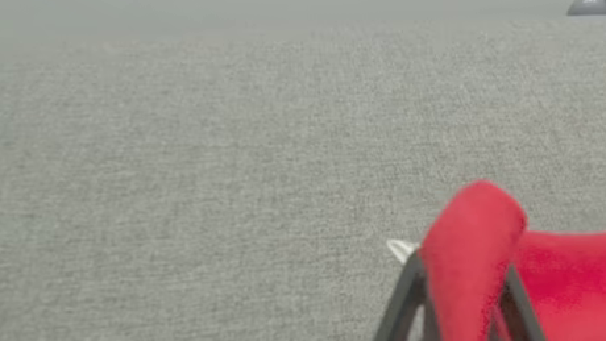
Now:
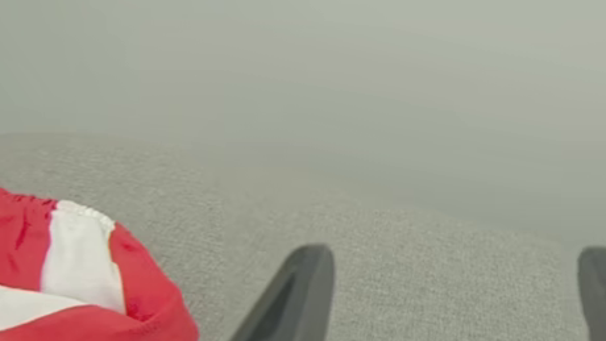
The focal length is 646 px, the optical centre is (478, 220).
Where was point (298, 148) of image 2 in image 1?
[75, 7]
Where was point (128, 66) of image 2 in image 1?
out of view
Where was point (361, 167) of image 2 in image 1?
[166, 8]
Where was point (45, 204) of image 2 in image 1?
out of view
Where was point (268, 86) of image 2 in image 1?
out of view
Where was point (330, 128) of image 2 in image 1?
out of view
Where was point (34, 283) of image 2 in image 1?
out of view
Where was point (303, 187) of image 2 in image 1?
[5, 51]
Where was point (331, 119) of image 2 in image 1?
out of view
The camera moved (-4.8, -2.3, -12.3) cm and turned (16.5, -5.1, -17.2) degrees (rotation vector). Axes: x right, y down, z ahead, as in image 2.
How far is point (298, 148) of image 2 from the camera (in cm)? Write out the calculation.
In image 1: (75, 7)
Lens distortion: too large to triangulate
Estimated depth: about 75.7 cm
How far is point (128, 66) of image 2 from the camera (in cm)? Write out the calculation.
In image 1: out of view, so can't triangulate
Estimated depth: about 73.0 cm
